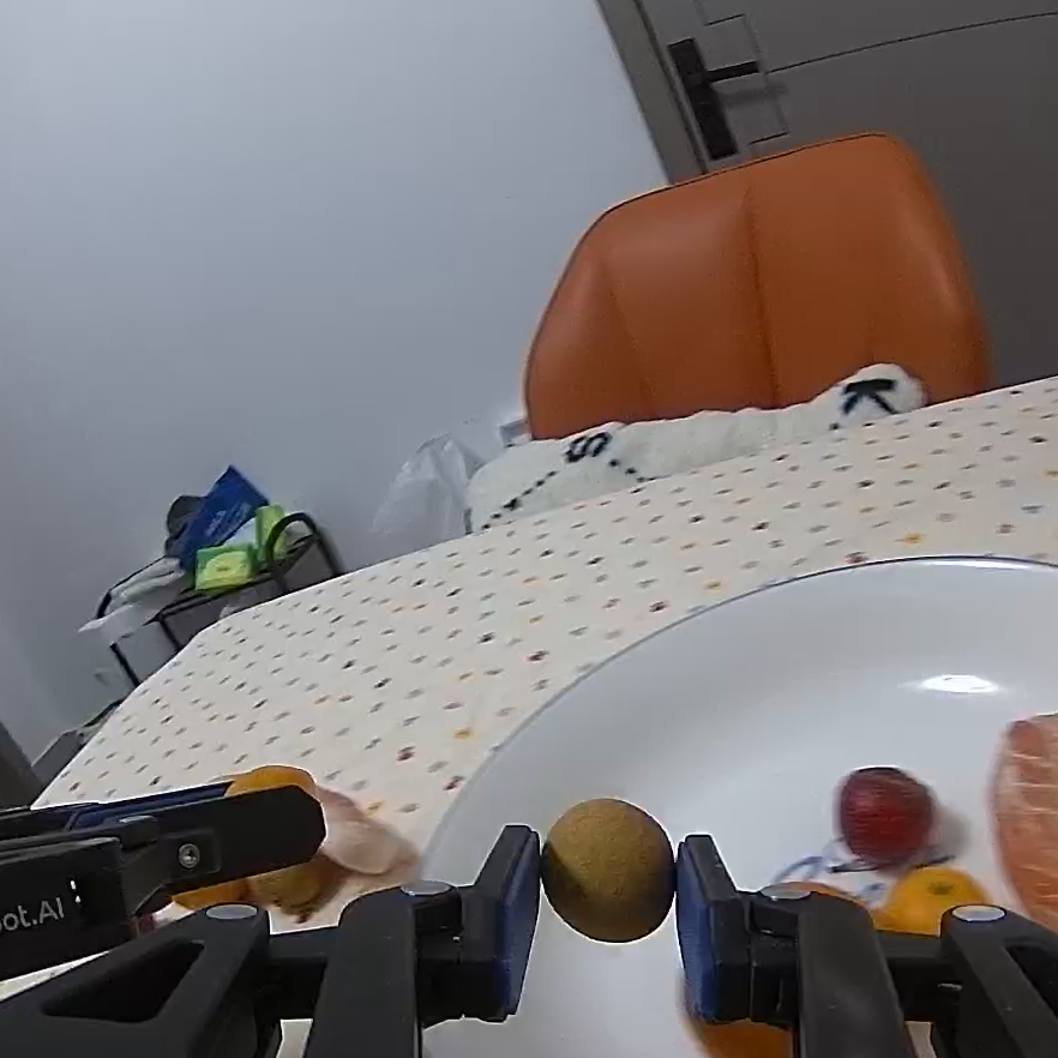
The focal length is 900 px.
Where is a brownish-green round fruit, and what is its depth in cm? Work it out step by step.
Location: (603, 860)
Edge pixels: (607, 799), (607, 941)
Size in pixels = 941 − 799 = 142 px
Actual size ≈ 2.1 cm
Distance from the camera = focal length × actual size ÷ size in pixels = 900 × 2.1 ÷ 142 = 13.3 cm
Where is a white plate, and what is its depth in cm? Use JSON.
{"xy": [731, 725], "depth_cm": 26.8}
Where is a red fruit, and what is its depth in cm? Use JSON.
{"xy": [884, 811], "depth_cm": 19.9}
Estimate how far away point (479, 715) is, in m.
0.364
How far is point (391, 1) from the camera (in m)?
1.381
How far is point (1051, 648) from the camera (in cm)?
22.4
